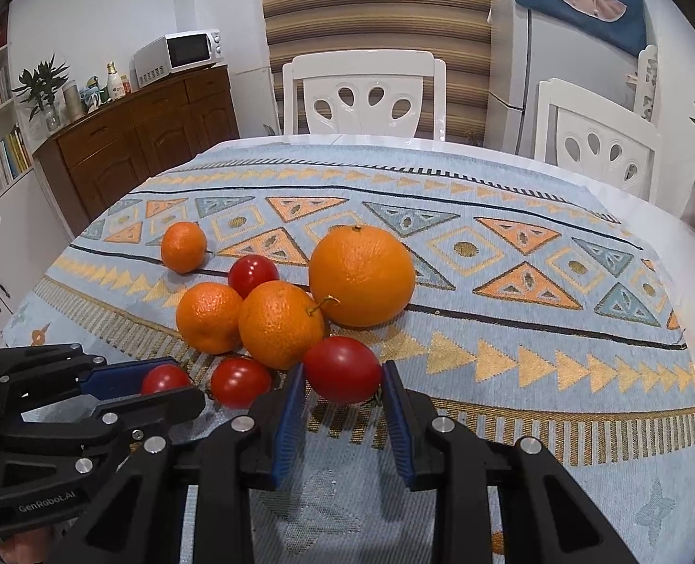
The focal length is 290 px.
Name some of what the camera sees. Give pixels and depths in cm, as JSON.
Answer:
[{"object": "slightly plumper red tomato", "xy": [341, 370], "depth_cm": 10.9}, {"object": "blue-and-orange patterned woven cloth", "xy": [532, 363], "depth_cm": 14.0}]

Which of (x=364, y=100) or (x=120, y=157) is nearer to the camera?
(x=364, y=100)

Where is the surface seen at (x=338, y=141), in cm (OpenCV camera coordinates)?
(-1.5, -23.7, 45.7)

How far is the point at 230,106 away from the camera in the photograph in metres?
1.464

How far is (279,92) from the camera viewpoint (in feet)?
5.123

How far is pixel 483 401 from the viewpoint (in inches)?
5.07

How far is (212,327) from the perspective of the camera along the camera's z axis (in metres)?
0.140

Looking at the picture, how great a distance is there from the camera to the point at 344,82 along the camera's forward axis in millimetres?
551

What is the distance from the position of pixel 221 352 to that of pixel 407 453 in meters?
0.119

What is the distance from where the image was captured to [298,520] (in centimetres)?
9.3

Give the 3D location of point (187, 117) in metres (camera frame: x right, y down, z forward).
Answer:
(-0.814, -0.859, 1.184)

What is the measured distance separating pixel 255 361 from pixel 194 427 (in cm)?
5.2

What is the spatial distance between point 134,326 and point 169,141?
1.392 m

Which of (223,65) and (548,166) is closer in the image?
(548,166)

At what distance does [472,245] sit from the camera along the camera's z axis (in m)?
0.214

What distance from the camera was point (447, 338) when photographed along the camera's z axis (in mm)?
159

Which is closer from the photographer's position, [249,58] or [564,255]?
[564,255]

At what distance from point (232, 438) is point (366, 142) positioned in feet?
1.527
